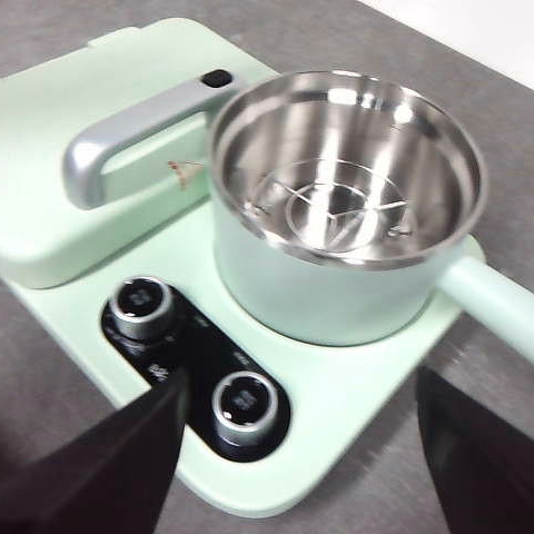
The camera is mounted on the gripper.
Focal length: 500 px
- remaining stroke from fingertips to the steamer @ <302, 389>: 13.6 cm
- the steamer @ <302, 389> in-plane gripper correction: Left by 0.0 cm, then down by 9.7 cm
